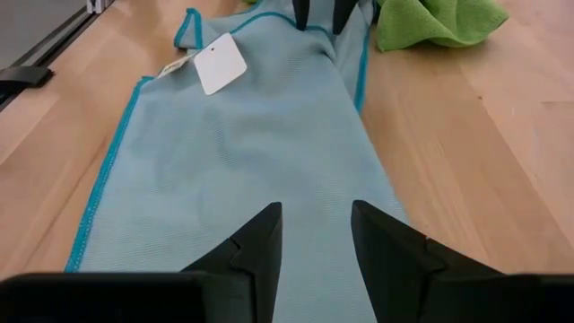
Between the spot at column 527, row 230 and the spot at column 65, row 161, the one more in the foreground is the spot at column 527, row 230.
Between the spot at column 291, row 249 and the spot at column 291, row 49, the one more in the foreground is the spot at column 291, row 249.
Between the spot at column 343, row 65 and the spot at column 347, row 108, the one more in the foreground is the spot at column 347, row 108.
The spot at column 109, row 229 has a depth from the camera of one hundred seventy-seven millimetres.
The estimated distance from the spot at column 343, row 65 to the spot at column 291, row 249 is one hundred sixty-nine millimetres.
